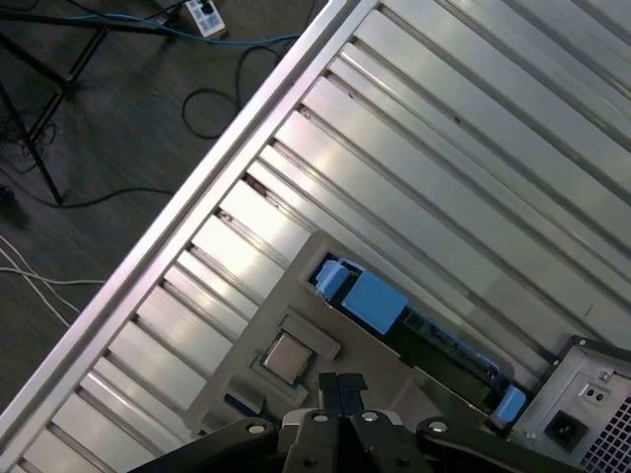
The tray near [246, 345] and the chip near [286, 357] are 3.6cm apart.
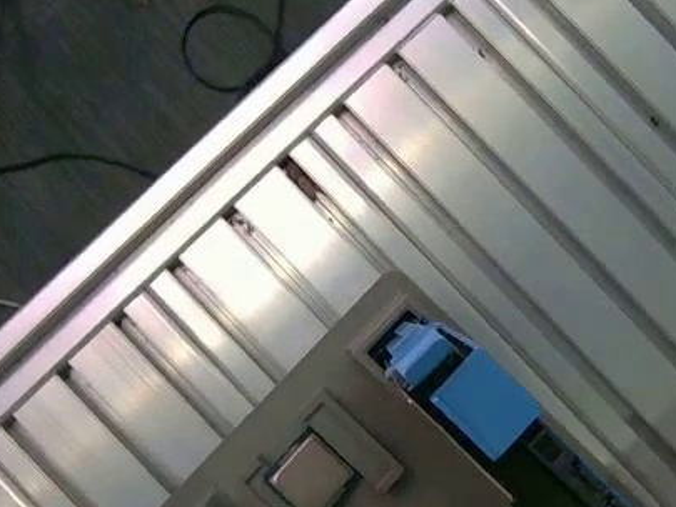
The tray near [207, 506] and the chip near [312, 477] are 5.2cm apart.
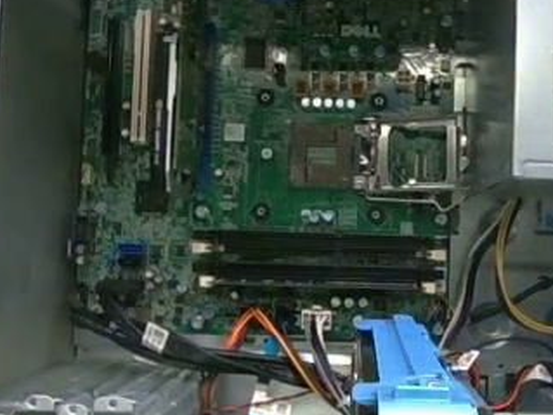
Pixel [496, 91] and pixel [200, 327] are 23.9cm apart.
